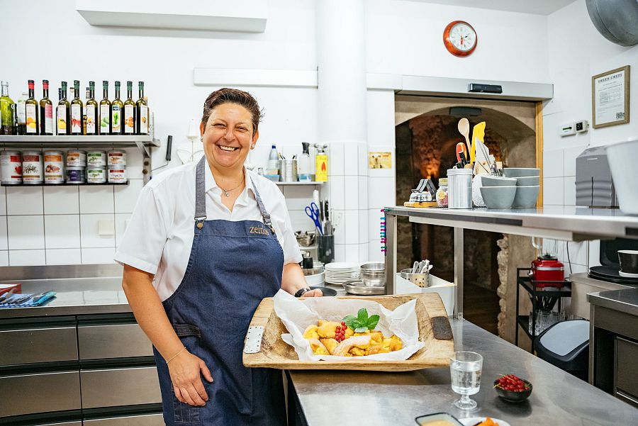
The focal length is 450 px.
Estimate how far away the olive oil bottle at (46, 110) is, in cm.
280.9
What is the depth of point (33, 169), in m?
2.95
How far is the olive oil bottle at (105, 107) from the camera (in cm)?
285.5
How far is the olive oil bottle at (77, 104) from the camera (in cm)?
282.0
